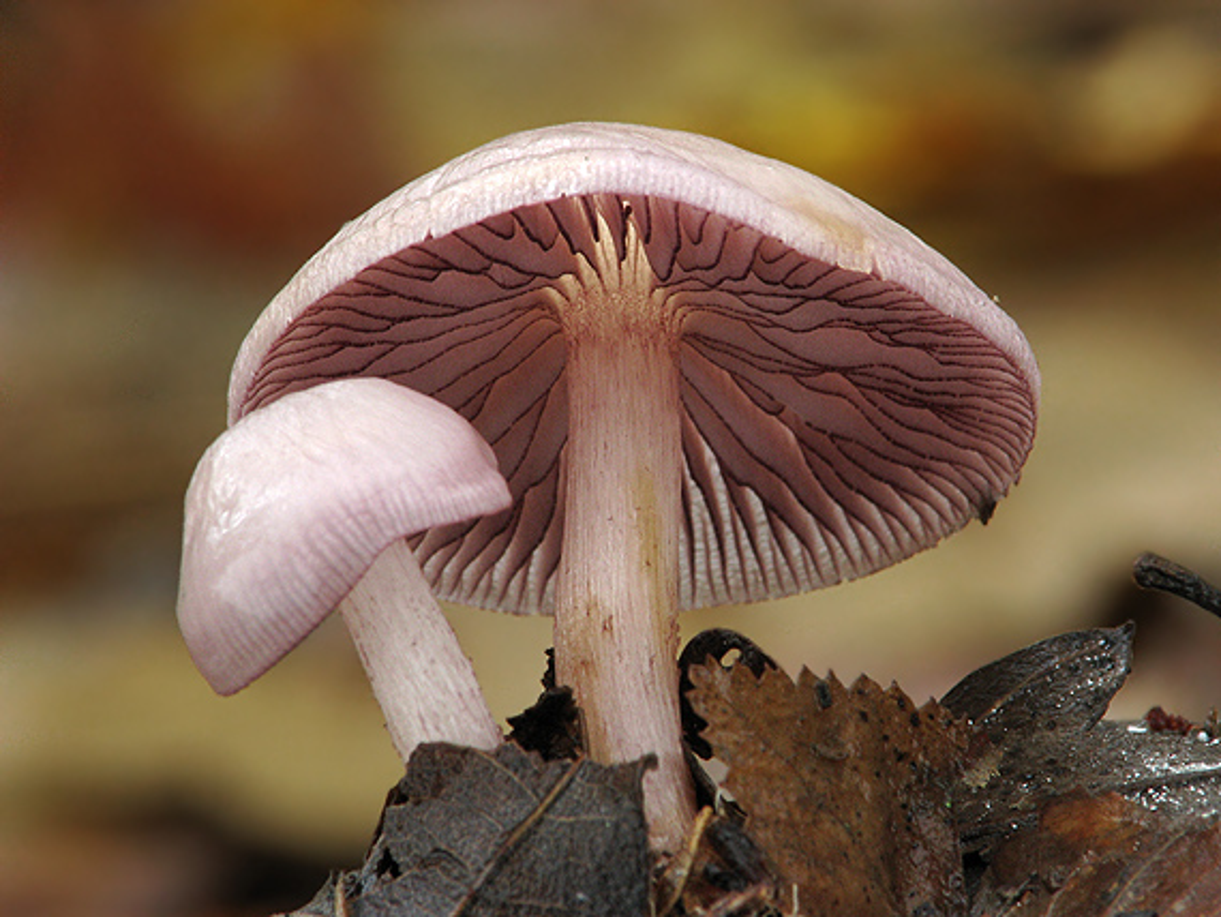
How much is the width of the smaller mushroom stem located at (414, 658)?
0.2 inches.
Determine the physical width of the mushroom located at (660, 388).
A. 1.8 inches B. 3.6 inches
A.
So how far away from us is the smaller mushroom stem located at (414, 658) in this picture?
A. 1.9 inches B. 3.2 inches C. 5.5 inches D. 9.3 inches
B.
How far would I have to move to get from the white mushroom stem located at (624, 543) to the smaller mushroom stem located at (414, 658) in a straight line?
0.6 inches.
